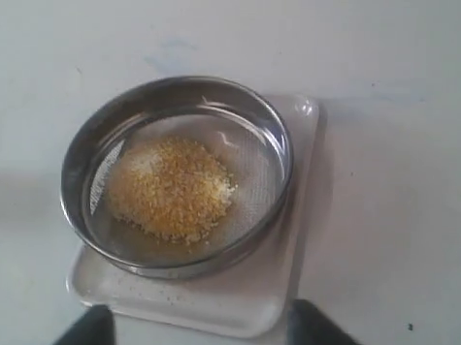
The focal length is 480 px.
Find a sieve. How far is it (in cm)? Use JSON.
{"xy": [215, 111], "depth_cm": 47.3}
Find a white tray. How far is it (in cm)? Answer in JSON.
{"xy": [239, 300], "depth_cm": 38.5}
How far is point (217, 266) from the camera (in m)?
0.382
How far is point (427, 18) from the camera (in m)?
0.504
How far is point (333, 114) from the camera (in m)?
0.465
